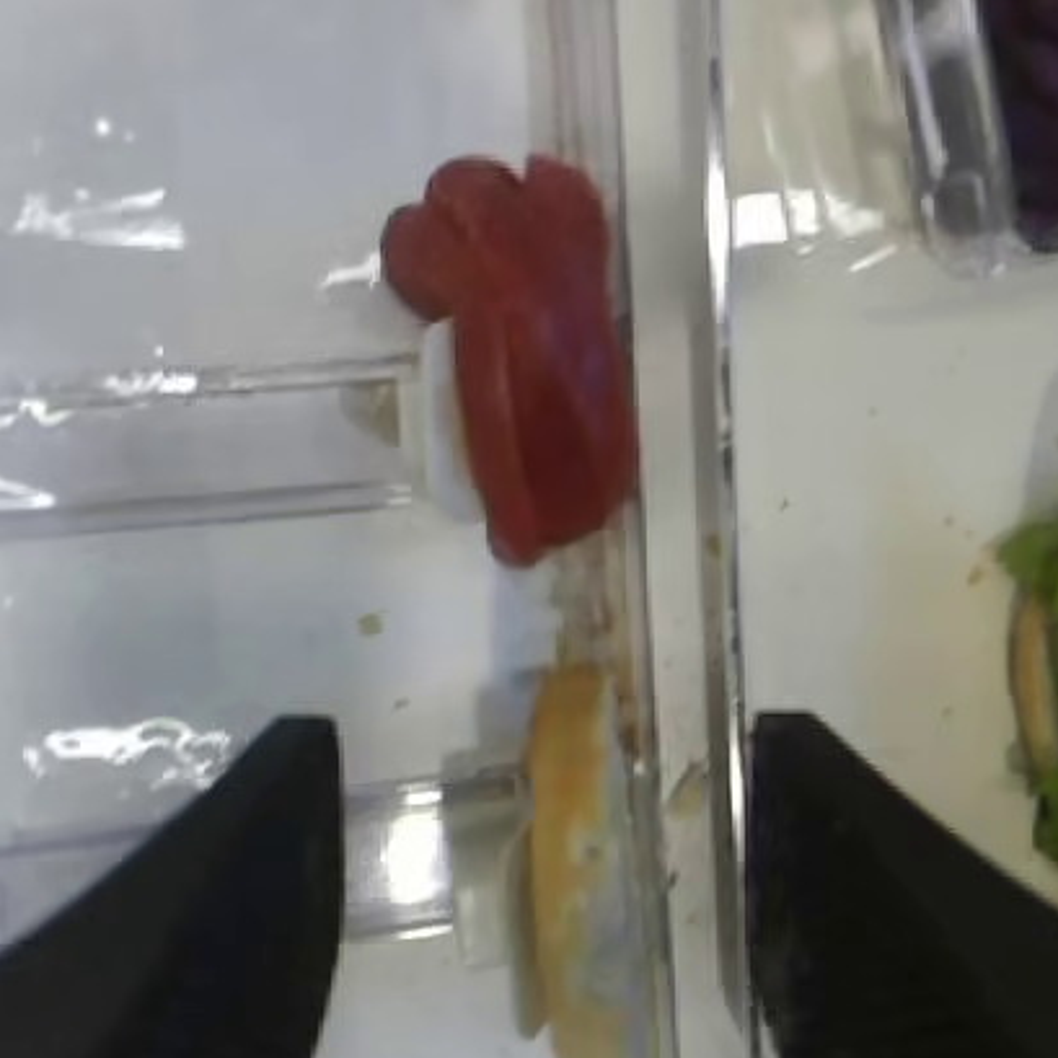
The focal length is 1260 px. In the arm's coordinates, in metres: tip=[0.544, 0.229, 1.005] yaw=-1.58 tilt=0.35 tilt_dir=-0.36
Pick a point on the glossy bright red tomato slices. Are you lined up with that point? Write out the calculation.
Glossy bright red tomato slices: at (523, 350)
Where the gripper would land: (440, 597)
Offset right in the picture ≈ 0.013 m
Offset up in the picture ≈ 0.053 m
Picture right, in the arm's axes = (cos(yaw), sin(yaw)) = (cos(-1.58), sin(-1.58)) = (-0.009, -1.000)
Picture up, in the arm's axes = (-sin(yaw), cos(yaw)) = (1.000, -0.009)
Move = offset right · picture right + offset up · picture up = 0.013 · (-0.009, -1.000) + 0.053 · (1.000, -0.009) = (0.053, -0.013) m
Goal = tip + move = (0.544, 0.229) + (0.053, -0.013) = (0.597, 0.216) m
Distance to move = √(0.053² + (-0.013)²) = 0.055 m
Lined up (within 0.02 m)? 0.055 ≥ 0.02, so no
